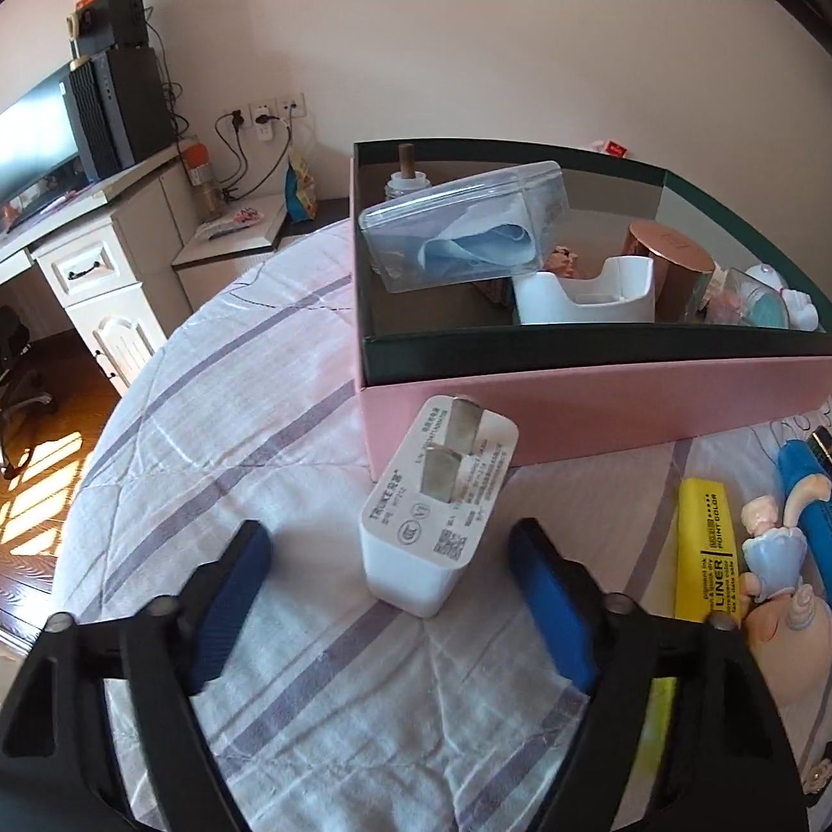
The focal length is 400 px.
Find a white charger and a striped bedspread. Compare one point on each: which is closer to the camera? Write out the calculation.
White charger: at (437, 506), depth ~ 7.4 cm
Striped bedspread: at (242, 447), depth ~ 13.9 cm
Depths: 7.4 < 13.9
Closer to the camera: white charger
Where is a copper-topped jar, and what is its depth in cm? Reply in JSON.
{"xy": [671, 255], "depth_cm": 12.3}
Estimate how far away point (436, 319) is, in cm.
17.6
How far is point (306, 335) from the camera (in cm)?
17.8
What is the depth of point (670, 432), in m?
0.12
